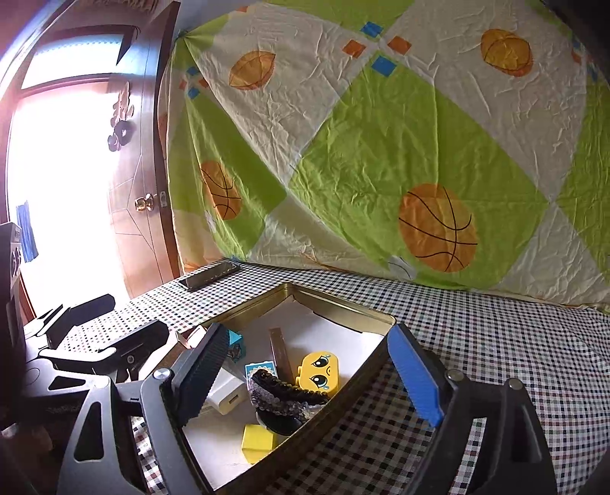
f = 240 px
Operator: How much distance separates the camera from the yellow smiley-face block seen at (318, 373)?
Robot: roughly 21.5 cm
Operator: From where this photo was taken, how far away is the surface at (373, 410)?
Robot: roughly 20.0 cm
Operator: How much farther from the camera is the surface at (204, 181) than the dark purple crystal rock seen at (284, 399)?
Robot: roughly 40.3 cm
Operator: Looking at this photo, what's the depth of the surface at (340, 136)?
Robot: roughly 38.3 cm
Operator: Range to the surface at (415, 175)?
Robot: roughly 35.0 cm
